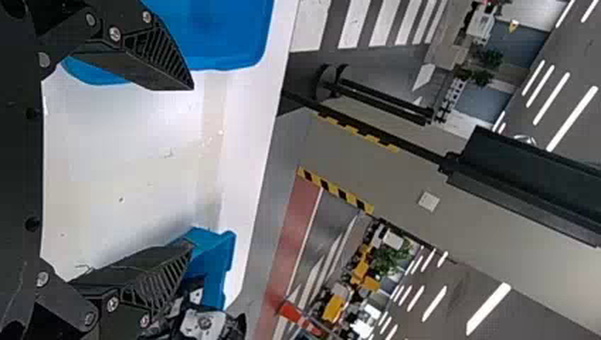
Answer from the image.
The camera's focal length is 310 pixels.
How far does point (389, 119) lie from the point of view of this shot?
(A) 1.44 meters (B) 0.77 meters (C) 5.06 meters (D) 2.70 meters
=> D
Is point (462, 119) or point (350, 20) the nearer one?
(A) point (350, 20) (B) point (462, 119)
=> A
Seen from the camera, which is farther off, point (364, 201) or point (448, 104)?
(A) point (448, 104) (B) point (364, 201)
=> A
which one closer to camera, point (126, 200) or point (288, 298)?
(A) point (288, 298) (B) point (126, 200)
=> B
Estimate the distance that separates point (288, 298) and point (389, 119).
(A) 7.12 meters (B) 3.69 meters
=> B
